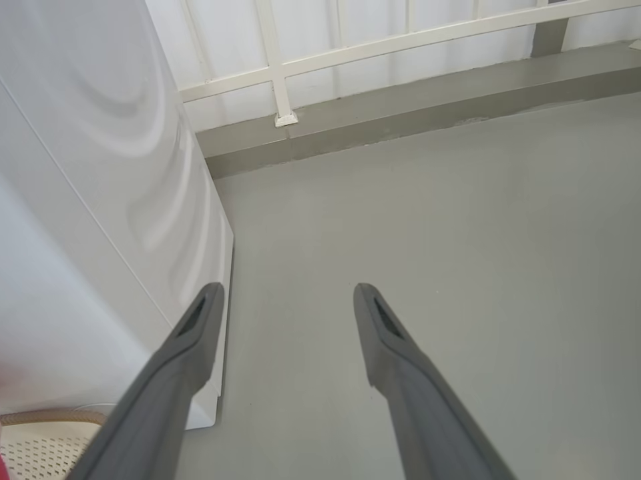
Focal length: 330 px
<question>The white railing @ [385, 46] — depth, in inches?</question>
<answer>41.7</answer>
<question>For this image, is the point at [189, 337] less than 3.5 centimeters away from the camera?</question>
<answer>No.</answer>
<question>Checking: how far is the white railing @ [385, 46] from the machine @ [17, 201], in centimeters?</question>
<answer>110.8</answer>
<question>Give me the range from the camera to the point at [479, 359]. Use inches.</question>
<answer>19.1</answer>
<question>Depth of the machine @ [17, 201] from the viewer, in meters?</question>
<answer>0.181</answer>
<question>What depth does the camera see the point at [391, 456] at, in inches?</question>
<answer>15.4</answer>
